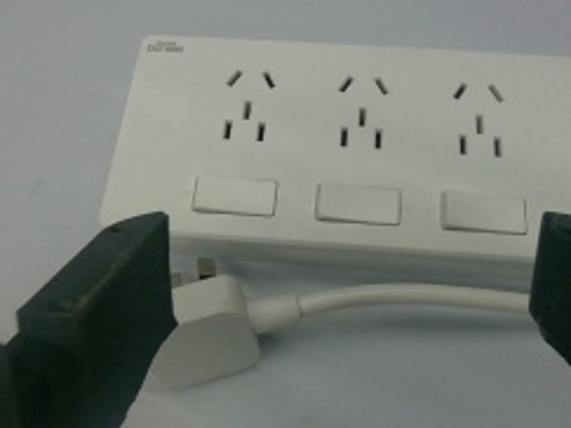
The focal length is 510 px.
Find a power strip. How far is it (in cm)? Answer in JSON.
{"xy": [327, 154], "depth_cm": 18.9}
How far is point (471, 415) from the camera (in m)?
0.18
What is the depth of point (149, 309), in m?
0.09
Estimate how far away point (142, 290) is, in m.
0.09
